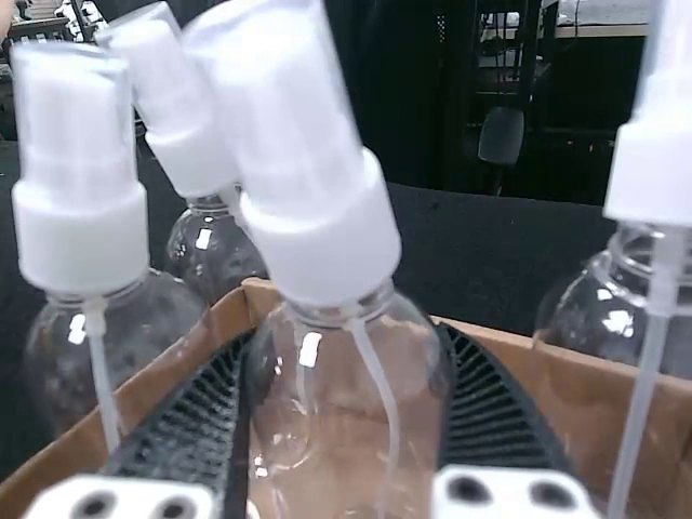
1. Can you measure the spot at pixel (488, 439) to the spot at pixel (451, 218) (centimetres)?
Approximately 22.6 centimetres.
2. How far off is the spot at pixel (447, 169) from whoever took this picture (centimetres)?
That's 61.6 centimetres.
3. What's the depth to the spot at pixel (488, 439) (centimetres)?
Somewhere near 8.7 centimetres.
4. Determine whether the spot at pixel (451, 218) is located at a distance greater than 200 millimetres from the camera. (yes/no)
yes
